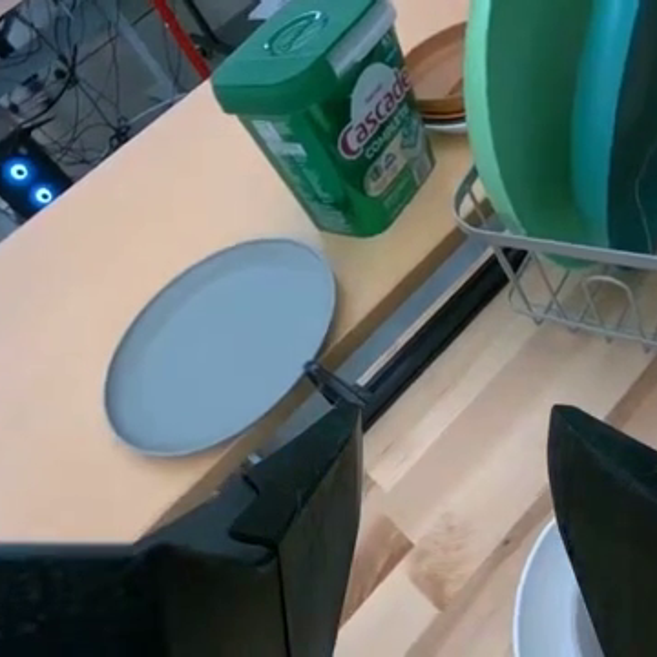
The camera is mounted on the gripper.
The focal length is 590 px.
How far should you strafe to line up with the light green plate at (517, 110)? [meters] My estimate is 0.062 meters to the right.
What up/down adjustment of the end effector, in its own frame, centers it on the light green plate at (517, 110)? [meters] Go 0.060 meters up.
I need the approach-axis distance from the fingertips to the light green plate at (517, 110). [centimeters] The light green plate at (517, 110): 25.3 centimeters.
